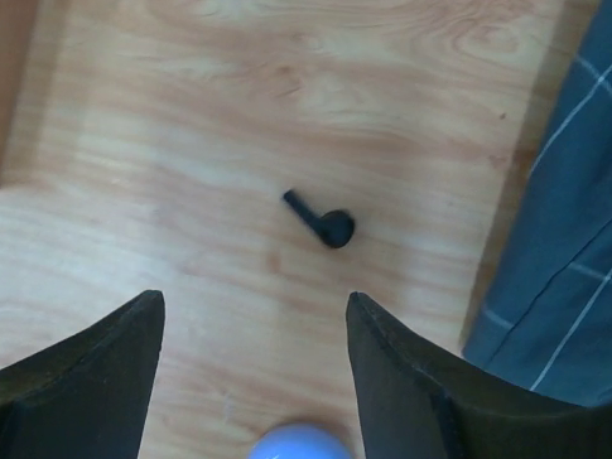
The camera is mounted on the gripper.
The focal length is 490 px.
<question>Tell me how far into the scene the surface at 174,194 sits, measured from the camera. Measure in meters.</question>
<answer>Approximately 0.210 m.</answer>
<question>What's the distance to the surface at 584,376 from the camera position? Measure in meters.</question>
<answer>Approximately 0.185 m.</answer>
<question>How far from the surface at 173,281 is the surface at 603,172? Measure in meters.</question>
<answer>Approximately 0.172 m.</answer>
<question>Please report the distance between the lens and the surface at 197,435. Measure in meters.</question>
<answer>Approximately 0.221 m.</answer>
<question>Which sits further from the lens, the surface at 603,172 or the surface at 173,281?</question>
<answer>The surface at 173,281.</answer>
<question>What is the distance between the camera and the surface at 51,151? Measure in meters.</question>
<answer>Approximately 0.211 m.</answer>
